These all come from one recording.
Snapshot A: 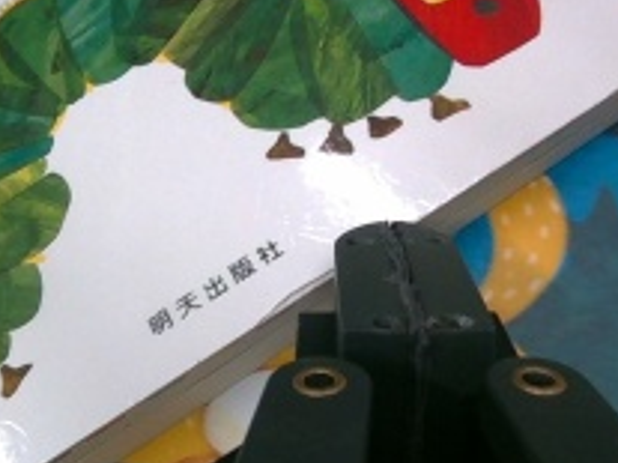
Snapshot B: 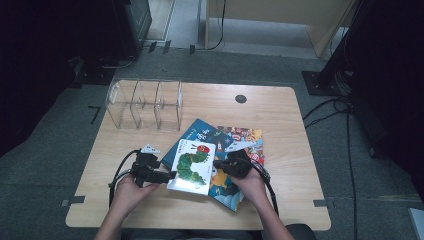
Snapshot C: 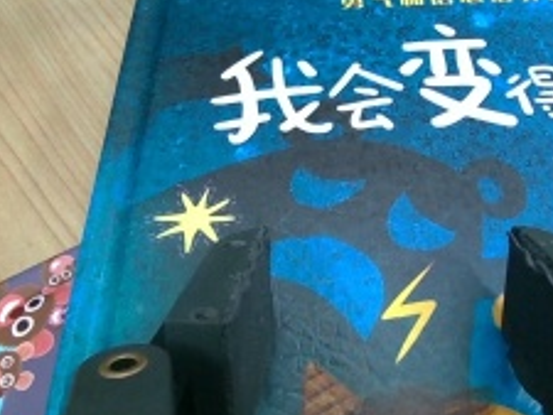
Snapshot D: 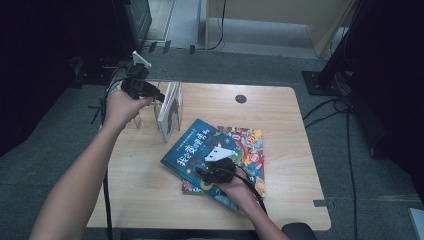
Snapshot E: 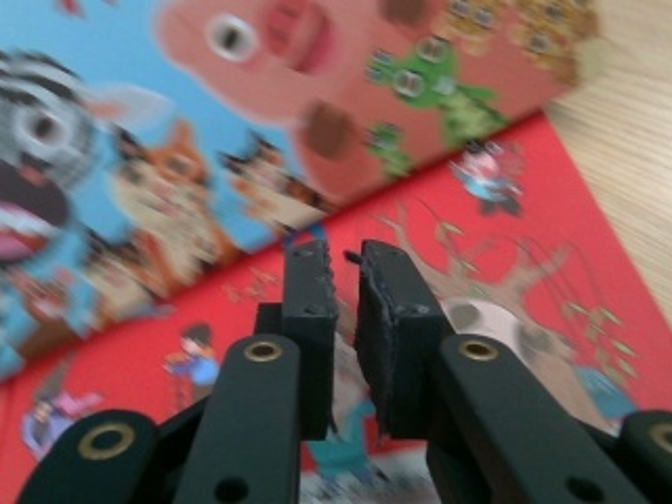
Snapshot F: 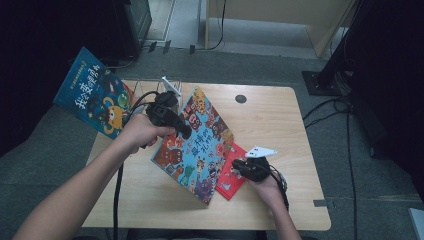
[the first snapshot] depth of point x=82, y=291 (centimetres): 10.2
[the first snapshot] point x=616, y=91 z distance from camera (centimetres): 9.7
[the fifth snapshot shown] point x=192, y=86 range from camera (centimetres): 12.0
